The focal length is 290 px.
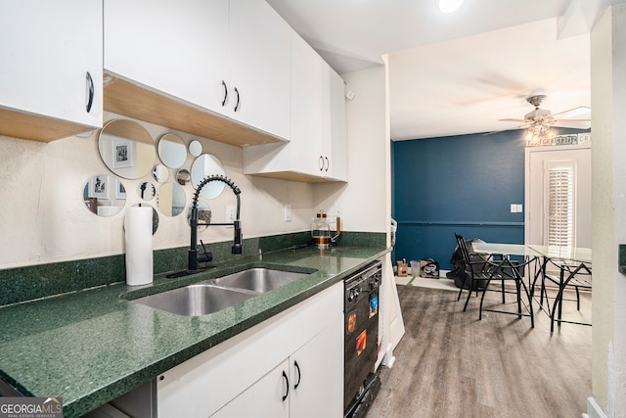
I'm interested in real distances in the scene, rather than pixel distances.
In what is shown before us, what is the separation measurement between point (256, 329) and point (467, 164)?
5.10 metres

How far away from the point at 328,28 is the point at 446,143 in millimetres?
4005

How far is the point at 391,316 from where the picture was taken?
8.50ft

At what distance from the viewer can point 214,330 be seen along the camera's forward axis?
734mm

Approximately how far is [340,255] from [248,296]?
2.54ft

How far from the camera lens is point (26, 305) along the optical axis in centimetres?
89

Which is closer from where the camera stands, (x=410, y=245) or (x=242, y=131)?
(x=242, y=131)

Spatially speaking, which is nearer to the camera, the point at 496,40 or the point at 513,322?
the point at 496,40

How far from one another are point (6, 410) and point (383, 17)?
209 centimetres

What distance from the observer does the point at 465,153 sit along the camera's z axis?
16.4ft

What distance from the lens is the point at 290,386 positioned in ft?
3.43

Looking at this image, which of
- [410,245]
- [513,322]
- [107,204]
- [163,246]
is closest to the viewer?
[107,204]

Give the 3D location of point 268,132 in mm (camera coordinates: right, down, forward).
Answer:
(-227, -389, 1496)

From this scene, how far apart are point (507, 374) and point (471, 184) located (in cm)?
350

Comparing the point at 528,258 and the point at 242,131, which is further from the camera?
the point at 528,258

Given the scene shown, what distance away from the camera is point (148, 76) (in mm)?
941

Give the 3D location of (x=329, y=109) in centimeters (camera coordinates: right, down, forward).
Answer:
(12, -71, 210)

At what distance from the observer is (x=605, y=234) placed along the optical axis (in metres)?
1.56

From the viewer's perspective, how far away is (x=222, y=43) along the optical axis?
47.5 inches

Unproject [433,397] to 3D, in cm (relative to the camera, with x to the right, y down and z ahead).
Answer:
(77, 121, 188)

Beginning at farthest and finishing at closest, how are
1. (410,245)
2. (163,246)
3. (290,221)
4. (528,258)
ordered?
(410,245) > (528,258) > (290,221) > (163,246)

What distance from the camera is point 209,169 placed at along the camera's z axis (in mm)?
1584

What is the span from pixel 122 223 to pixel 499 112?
4405mm
